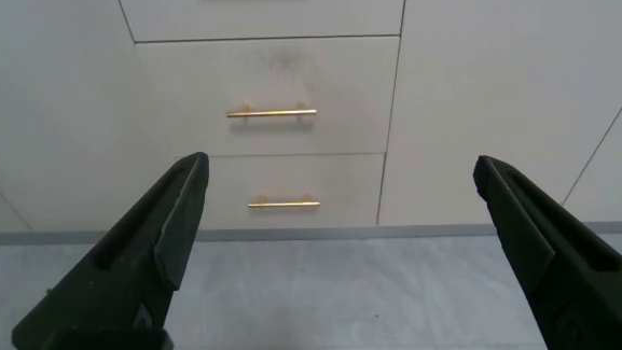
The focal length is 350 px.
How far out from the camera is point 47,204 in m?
0.771

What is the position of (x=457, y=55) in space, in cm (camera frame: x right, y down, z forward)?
(22.4, -18.3, 52.9)

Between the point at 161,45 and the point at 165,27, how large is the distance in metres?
0.030

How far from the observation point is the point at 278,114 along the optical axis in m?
0.590

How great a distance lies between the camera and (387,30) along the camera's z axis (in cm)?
50.3

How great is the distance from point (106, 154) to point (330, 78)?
44.2cm

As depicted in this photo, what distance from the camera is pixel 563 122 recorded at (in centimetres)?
61.6

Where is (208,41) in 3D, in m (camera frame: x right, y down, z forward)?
(-0.149, -0.195, 0.513)

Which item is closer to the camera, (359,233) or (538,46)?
(538,46)

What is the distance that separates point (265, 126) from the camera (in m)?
0.620

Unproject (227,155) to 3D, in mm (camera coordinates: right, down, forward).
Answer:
(-156, -37, 667)

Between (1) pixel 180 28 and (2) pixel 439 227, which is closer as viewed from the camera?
(1) pixel 180 28

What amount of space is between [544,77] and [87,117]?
76.3 centimetres

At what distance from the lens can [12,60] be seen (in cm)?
53.2

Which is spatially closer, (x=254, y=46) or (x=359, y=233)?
(x=254, y=46)

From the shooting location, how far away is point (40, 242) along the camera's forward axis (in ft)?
2.840

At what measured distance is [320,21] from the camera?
1.620 feet

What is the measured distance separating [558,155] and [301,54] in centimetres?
54.4

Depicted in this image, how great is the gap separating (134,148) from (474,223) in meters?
0.765

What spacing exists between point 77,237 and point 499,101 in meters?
0.960

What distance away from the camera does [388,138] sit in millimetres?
643
